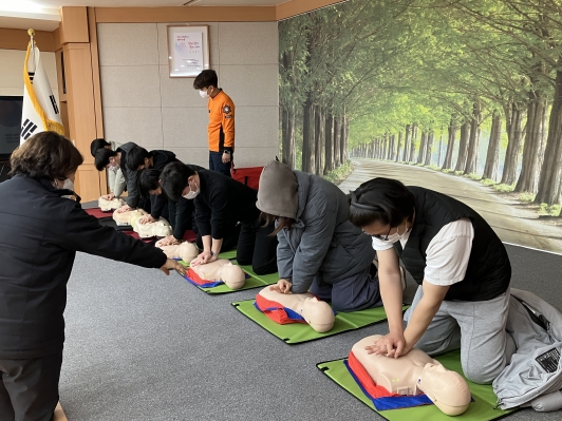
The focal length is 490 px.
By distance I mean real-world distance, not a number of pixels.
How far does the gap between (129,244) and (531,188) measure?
146 inches

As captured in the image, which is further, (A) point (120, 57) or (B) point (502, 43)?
(A) point (120, 57)

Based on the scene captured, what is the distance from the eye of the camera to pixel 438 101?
499 cm

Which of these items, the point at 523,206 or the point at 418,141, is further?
the point at 418,141

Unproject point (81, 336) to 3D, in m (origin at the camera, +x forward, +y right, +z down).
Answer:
(2.69, -1.09, 0.69)

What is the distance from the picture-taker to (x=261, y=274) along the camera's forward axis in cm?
358

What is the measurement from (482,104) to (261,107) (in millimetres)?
3421

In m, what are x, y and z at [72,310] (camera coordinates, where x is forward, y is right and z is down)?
(3.02, -1.28, 0.62)

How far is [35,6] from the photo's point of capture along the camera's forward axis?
656 centimetres

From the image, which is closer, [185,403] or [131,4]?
[185,403]

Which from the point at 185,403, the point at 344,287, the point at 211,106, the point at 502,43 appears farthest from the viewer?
the point at 211,106

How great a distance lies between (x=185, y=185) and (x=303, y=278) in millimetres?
1047

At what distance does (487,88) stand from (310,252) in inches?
111

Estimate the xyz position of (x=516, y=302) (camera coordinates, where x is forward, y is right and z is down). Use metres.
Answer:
(2.19, 1.05, 0.41)

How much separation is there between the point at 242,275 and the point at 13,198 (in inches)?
73.7

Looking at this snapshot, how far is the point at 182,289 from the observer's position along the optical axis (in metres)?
3.34

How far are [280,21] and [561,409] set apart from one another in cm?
620

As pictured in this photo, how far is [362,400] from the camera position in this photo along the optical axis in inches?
79.6

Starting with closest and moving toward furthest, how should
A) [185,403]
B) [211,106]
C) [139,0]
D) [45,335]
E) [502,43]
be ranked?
[45,335]
[185,403]
[502,43]
[211,106]
[139,0]

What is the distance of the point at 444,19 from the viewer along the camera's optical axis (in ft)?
15.7

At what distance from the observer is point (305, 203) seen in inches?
106

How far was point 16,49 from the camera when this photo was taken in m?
7.20

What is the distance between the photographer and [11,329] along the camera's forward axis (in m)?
1.56
